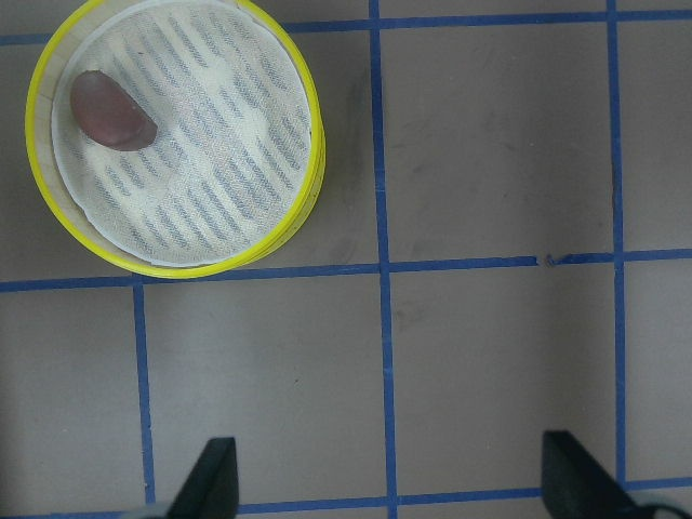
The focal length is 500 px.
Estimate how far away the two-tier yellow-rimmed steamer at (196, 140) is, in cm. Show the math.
Actual size ~ 22.3 cm
Opposite edges: (26, 140), (324, 140)
Apparent size = 324 - 26 = 298 px
Depth = focal length * actual size / apparent size = 500 * 22.3 / 298 = 37.4 cm
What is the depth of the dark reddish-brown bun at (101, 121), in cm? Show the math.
Actual size ~ 4.3 cm
Opposite edges: (87, 136), (129, 95)
Apparent size = sqrt((129 - 87)**2 + (136 - 95)**2) = 59 px
Depth = focal length * actual size / apparent size = 500 * 4.3 / 59 = 36.4 cm
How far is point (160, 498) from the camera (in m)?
0.506
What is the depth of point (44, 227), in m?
0.487
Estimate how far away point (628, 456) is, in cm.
51.7
